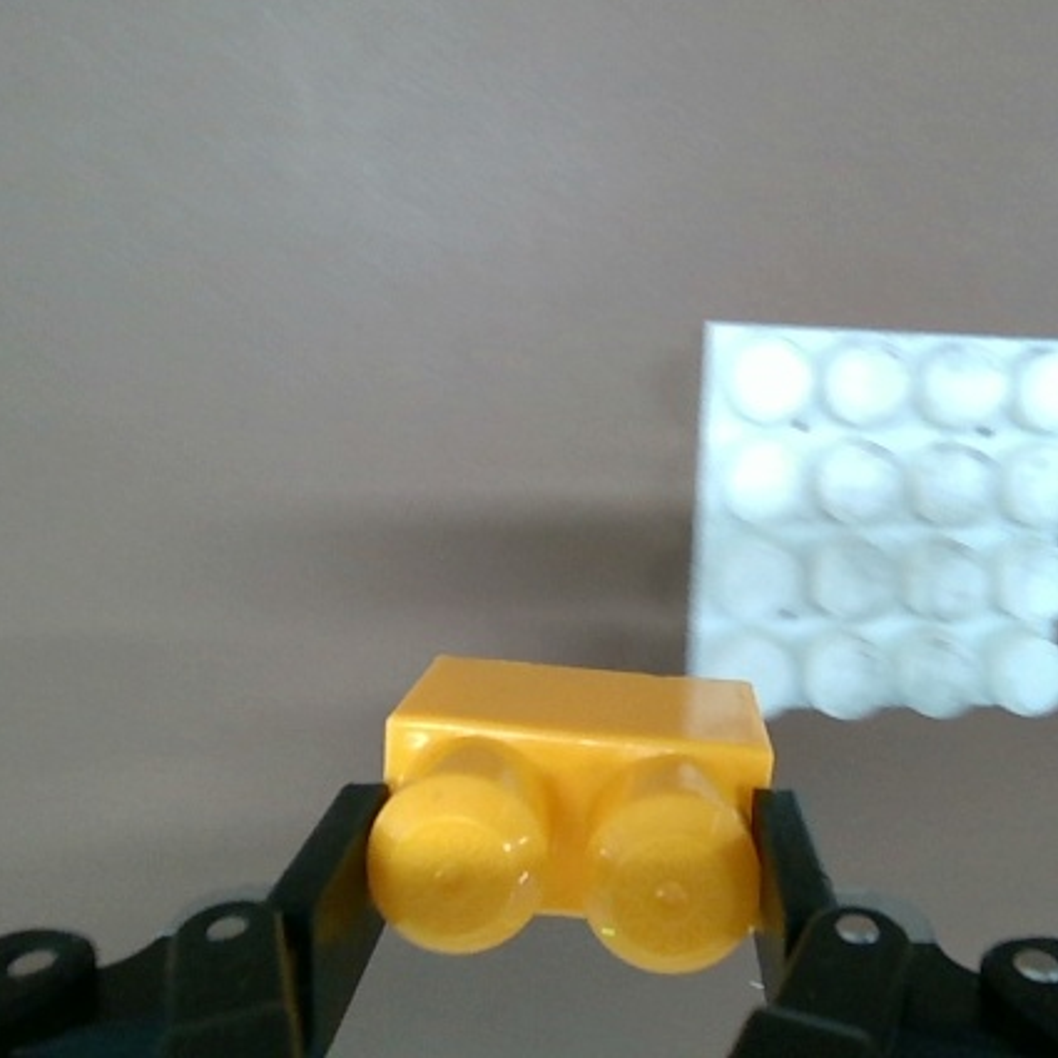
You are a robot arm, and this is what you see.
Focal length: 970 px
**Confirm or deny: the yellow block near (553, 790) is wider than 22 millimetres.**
yes

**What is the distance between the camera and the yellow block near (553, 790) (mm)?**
149 millimetres

